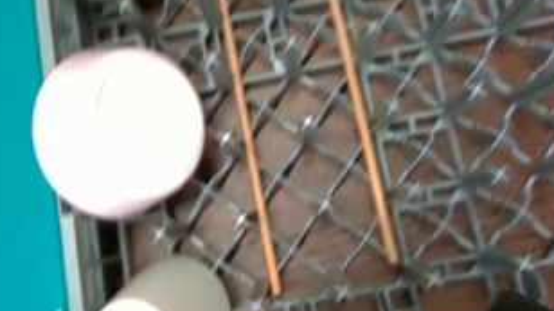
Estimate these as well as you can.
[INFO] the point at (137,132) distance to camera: 14.4 in
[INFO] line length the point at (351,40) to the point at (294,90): 2.3 in
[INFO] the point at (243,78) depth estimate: 18.3 in
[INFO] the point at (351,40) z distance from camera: 18.2 in
